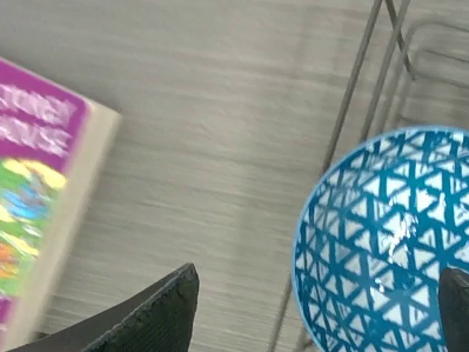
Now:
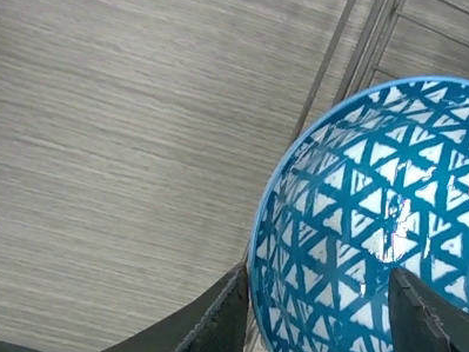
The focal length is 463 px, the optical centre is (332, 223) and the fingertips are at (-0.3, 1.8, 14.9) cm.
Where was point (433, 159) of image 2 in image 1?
[437, 186]
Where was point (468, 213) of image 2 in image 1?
out of view
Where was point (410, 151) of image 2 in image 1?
[417, 182]
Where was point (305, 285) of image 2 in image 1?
[343, 291]
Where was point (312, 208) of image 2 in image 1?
[344, 233]
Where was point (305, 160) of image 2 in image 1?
[326, 198]
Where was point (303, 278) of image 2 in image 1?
[342, 286]
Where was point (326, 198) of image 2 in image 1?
[355, 224]
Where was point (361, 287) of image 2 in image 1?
[390, 293]
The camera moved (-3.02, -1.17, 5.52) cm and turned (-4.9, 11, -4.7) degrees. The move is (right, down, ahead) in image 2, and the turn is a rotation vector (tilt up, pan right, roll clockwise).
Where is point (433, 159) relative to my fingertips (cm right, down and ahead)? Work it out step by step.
In image 1: (437, 186)
Lens distortion: small
Corrected for the turn = (437, 186) rotated by (4.9, -11, 4.7) degrees = (351, 152)
Parallax in x = 351 - 433 = -82 px
Pixels from centre = 351 - 332 = 19 px
Depth = (focal length * move right - pixels from centre * move ahead) / parallax = (463 * (-3.02) - 19 * 5.52) / (-82) = (-1398.26 - 104.88) / (-82) = -1503.14 / (-82) = 18.3 cm
Right of the camera = (x - centre x) * depth / focal length = (433 - 332) * 18.3 / 463 = 4.0 cm
Down from the camera = (y - centre y) * depth / focal length = (159 - 223) * 18.3 / 463 = -2.5 cm
From the fingertips = (right, down, depth) - fingertips = (4.0, -2.5, 18.3) - (-0.3, 1.8, 14.9) = (4.3, -4.3, 3.4) cm
Would the fingertips close on that exact spot? no
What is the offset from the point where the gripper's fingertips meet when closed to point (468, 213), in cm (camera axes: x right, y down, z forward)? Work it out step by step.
In image 1: out of view, so can't triangulate
Depth ≈ 18.5 cm
Right of the camera = (x - centre x) * depth / focal length = (468 - 332) * 18.5 / 463 = 5.4 cm
Down from the camera = (y - centre y) * depth / focal length = (213 - 223) * 18.5 / 463 = -0.4 cm
From the fingertips = (right, down, depth) - fingertips = (5.4, -0.4, 18.5) - (-0.3, 1.8, 14.9) = (5.7, -2.2, 3.6) cm
Would the fingertips close on that exact spot? no
